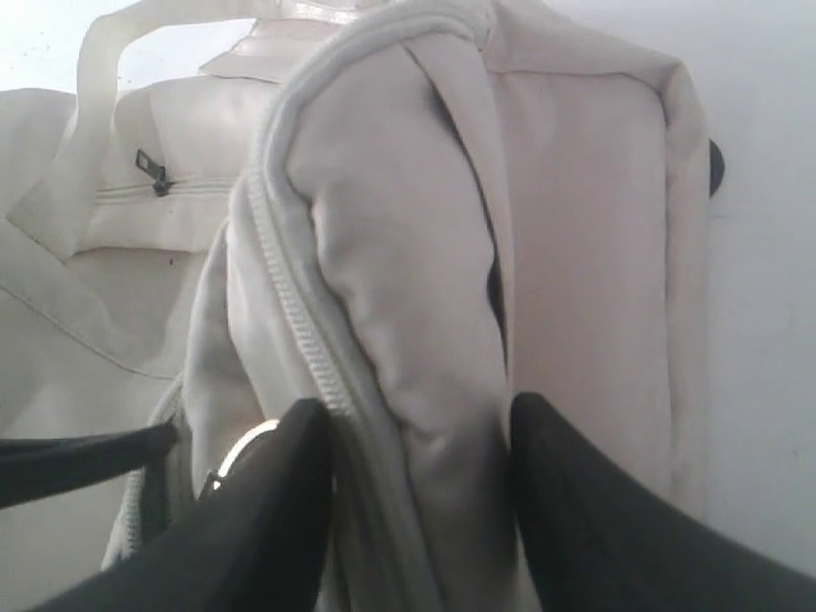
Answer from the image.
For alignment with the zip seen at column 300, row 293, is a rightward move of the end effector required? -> No
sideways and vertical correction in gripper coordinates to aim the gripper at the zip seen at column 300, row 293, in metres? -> Left: 0.02 m and up: 0.03 m
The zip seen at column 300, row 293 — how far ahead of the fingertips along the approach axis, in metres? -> ~0.01 m
